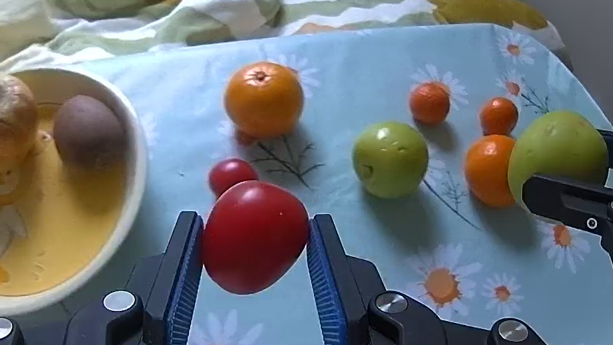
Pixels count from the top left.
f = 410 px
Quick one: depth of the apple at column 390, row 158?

25.7cm.

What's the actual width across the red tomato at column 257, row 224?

2.9cm.

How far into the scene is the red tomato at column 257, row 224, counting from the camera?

11.2cm.

